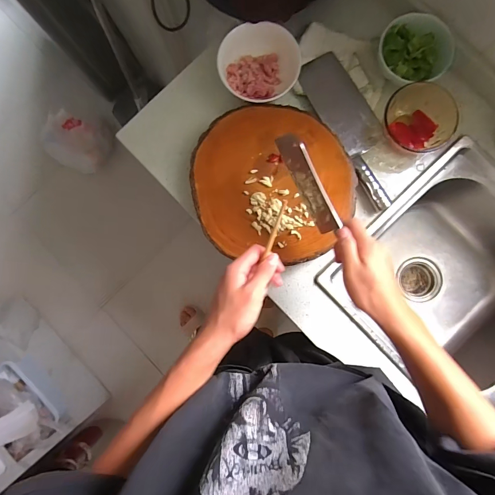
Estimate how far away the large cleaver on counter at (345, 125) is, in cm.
62.4
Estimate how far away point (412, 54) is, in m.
0.58
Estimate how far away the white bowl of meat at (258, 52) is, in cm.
61.8
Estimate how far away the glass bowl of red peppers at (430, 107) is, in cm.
59.7
